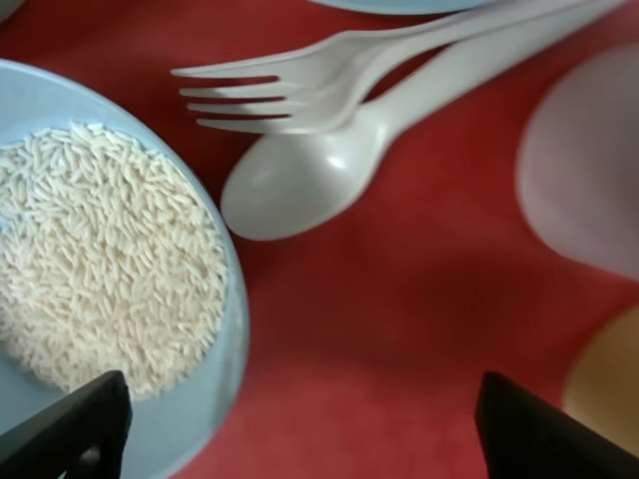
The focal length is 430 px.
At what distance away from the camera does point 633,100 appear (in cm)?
11.0

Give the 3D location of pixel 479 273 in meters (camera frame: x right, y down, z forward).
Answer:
(0.058, 0.012, 0.157)

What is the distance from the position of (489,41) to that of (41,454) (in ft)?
0.468

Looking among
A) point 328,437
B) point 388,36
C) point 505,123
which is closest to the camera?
point 388,36

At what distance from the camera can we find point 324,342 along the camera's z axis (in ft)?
0.531

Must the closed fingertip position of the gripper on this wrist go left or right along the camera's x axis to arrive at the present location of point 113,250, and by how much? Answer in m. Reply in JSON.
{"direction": "left", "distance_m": 0.062}

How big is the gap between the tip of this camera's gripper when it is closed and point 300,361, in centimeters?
7.0

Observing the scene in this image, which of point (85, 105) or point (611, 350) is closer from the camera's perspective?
point (85, 105)

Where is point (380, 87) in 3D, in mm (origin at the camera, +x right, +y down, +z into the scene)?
(18, -46, 131)

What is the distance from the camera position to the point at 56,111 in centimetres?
12.4

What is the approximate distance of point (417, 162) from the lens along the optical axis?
145 mm

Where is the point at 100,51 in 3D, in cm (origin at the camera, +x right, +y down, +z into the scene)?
(-6.7, -5.8, 13.0)

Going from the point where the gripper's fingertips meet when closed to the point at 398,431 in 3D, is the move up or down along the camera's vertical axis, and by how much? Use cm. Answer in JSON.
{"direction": "down", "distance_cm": 4.4}

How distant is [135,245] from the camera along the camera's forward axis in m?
0.136

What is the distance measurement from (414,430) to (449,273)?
0.068 m

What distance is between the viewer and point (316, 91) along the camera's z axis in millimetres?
123

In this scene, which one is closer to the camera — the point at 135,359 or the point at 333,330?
the point at 135,359

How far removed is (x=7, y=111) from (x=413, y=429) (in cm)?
17.8

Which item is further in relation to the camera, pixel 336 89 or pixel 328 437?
pixel 328 437

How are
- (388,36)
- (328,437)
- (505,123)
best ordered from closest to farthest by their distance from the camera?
(388,36)
(505,123)
(328,437)

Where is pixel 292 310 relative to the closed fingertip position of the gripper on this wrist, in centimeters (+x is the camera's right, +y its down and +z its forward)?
(-0.6, -0.8, 6.3)

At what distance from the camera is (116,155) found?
132 millimetres

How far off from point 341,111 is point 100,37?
0.077m

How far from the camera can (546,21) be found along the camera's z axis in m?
0.126

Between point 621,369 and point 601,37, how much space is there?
11.0cm

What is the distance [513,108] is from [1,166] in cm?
16.2

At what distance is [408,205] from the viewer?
0.149m
